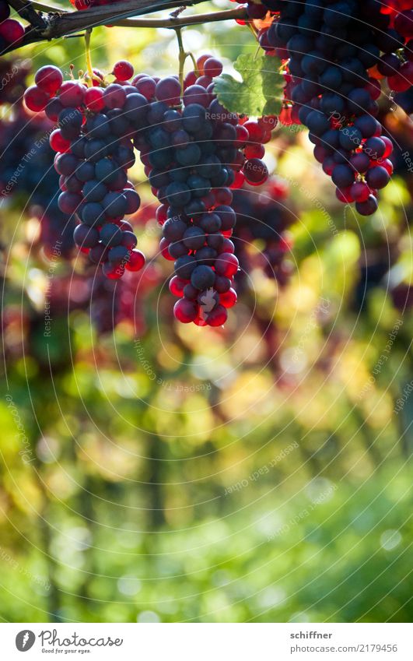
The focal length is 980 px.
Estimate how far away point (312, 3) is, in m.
0.633
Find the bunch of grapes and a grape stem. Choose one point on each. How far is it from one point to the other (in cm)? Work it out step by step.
Bunch of grapes: pixel (199, 184), depth: about 65.6 cm
Grape stem: pixel (88, 56), depth: about 66.2 cm
Offset across the image: about 11.6 cm
Depth offset = 66.2 - 65.6 = 0.6 cm
Total distance = sqrt(offset across the image^2 + depth offset^2) = sqrt(11.6^2 + 0.6^2) = 11.6 cm
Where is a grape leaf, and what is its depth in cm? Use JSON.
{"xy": [252, 86], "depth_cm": 66.1}
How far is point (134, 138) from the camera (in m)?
0.663
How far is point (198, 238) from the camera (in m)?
0.654
